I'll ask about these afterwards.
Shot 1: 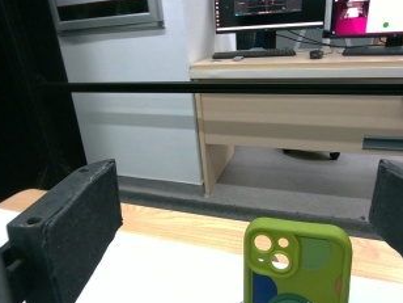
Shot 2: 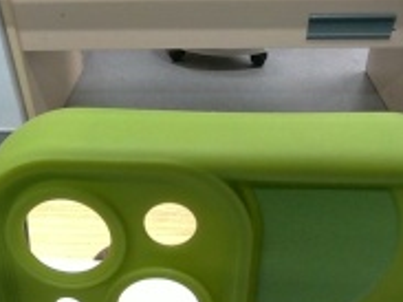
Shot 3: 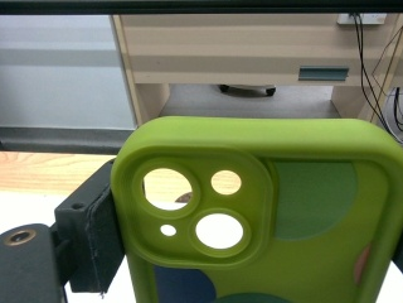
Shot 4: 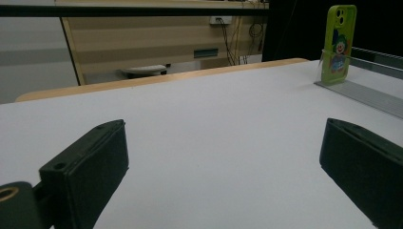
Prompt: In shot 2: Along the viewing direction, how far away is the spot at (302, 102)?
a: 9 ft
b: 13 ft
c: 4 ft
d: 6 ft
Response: d: 6 ft

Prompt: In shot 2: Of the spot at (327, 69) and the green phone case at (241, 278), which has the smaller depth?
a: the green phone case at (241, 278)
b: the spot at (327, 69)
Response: a: the green phone case at (241, 278)

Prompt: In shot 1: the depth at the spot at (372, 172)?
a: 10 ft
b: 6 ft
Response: b: 6 ft

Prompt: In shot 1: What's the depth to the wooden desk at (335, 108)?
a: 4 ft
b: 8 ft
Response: a: 4 ft

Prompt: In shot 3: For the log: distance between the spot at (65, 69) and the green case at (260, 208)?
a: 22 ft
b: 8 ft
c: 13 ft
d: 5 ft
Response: d: 5 ft

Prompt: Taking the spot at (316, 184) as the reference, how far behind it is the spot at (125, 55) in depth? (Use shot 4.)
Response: 4 ft

